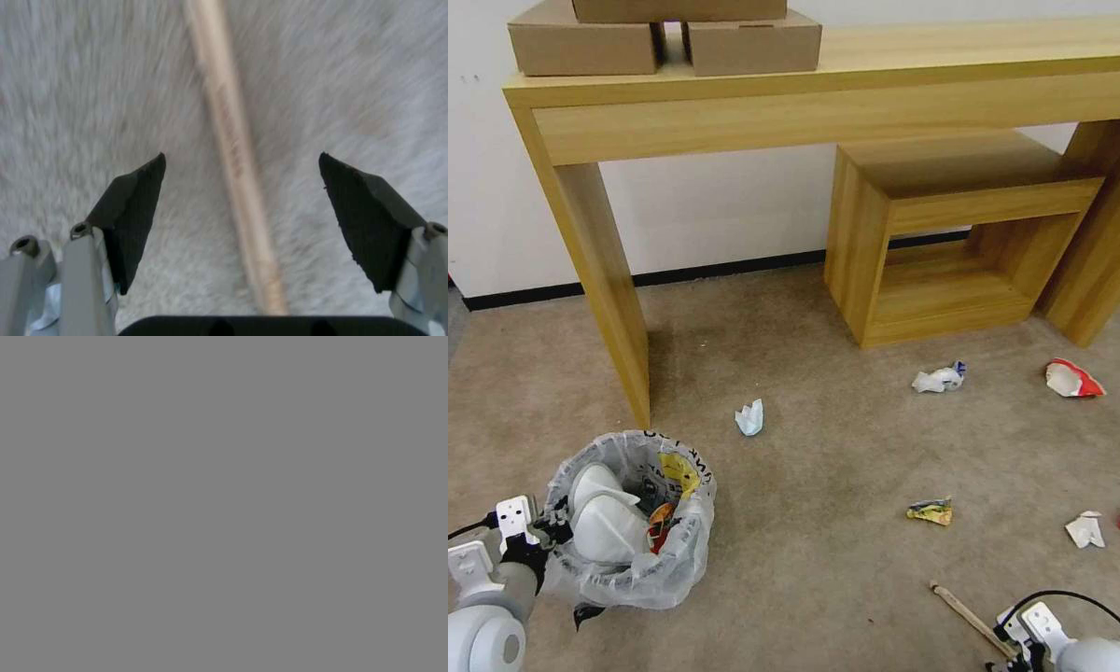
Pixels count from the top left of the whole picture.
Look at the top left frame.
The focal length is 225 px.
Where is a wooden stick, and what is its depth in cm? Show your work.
Position in the image: (231, 149)
Edges: (221, 160), (252, 153)
Size in pixels = √((252 − 221)² + (160 − 153)²) = 32 px
Real size ≈ 1.8 cm
Depth = focal length × real size ÷ size in pixels = 225 × 1.8 ÷ 32 = 12.7 cm
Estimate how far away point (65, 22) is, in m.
0.106
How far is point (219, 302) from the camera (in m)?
0.150
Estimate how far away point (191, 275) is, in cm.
14.3
